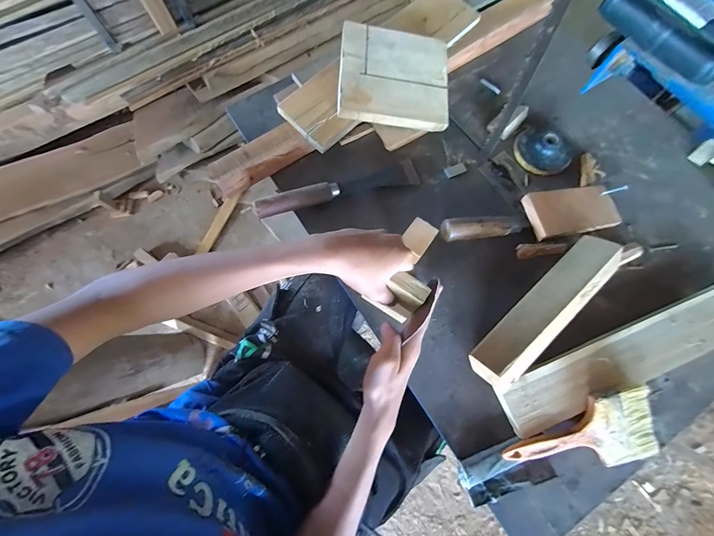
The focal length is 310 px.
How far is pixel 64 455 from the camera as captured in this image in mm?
193

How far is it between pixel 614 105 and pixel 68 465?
834 mm

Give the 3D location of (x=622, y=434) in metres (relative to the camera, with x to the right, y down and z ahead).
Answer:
(0.324, 0.204, 0.375)

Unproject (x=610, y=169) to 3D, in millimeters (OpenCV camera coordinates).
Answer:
(419, -162, 507)

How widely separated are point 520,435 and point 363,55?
57.6 centimetres

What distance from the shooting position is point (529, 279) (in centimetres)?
45.3

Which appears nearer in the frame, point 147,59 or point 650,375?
point 650,375

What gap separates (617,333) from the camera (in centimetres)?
41.4

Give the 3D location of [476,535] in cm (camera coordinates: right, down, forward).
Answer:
(39.0, 87.3, 99.9)

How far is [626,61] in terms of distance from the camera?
0.28m

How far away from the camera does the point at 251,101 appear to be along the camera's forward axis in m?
0.55

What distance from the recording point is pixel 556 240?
45.4 cm

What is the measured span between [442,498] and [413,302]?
3.444 ft

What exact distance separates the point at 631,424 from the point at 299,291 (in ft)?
1.51

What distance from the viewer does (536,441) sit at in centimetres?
37.1

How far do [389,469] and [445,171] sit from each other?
455 millimetres

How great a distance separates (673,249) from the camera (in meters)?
0.47

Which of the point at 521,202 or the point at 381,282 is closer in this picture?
the point at 381,282

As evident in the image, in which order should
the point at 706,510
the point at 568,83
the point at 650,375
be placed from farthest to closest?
the point at 706,510 → the point at 568,83 → the point at 650,375

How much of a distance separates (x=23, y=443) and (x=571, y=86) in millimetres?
811

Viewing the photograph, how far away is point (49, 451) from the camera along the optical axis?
0.19 metres

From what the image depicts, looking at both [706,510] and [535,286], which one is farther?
[706,510]

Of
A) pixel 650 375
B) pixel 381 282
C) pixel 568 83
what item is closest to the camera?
pixel 381 282
